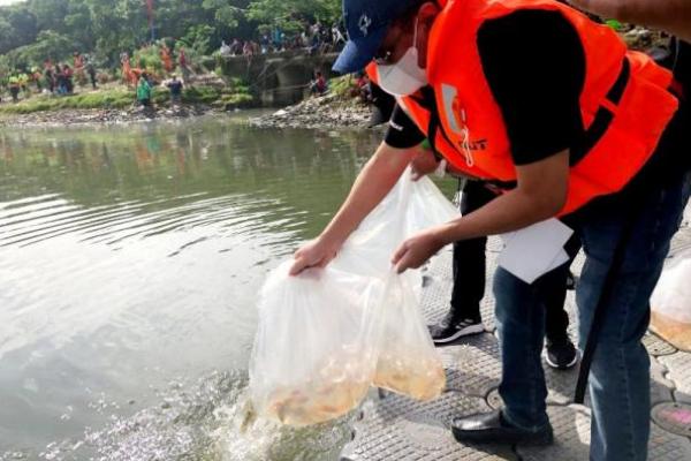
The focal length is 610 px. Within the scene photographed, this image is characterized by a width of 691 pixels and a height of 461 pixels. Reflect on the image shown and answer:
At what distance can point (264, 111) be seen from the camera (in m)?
25.8

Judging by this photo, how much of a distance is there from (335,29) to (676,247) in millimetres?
25661

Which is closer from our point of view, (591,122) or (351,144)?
(591,122)

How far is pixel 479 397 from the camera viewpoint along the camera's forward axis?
7.47 ft

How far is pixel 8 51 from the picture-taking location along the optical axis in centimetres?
5638

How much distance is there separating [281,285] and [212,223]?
462cm

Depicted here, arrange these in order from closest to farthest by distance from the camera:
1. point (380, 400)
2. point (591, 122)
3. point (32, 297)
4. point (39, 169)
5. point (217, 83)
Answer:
point (591, 122)
point (380, 400)
point (32, 297)
point (39, 169)
point (217, 83)

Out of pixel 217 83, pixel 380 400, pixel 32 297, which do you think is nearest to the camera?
pixel 380 400

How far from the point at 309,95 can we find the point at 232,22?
61.9ft

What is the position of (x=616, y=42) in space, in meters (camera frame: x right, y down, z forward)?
(0.58, -0.40, 1.32)

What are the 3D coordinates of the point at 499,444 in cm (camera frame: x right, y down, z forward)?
(48, 67, 192)

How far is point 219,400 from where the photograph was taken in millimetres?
2789

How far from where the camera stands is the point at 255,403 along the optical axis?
1920 millimetres

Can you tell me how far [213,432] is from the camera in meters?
2.51

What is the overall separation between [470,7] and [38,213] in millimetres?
7246

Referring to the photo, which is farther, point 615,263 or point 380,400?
point 380,400

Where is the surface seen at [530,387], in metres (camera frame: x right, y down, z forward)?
(0.55, 0.46, 1.81)

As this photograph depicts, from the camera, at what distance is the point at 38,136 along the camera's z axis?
64.4 ft

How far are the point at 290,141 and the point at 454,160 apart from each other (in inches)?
502

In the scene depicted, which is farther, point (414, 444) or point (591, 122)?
point (414, 444)

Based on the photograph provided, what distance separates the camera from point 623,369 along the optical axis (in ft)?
4.64

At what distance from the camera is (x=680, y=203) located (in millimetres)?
1414

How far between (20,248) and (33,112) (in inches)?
1039
